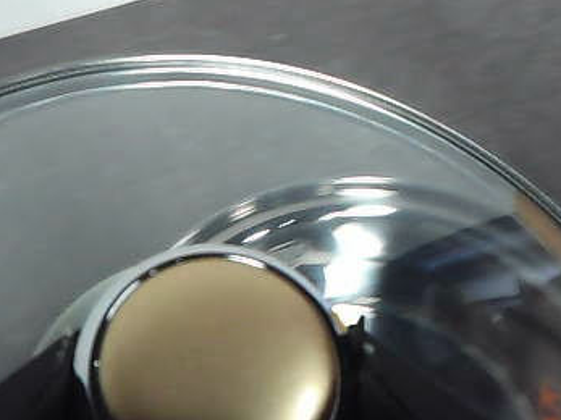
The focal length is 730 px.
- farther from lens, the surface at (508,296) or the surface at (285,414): The surface at (508,296).
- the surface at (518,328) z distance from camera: 0.178 m.
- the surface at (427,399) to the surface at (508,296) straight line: 0.086 m.
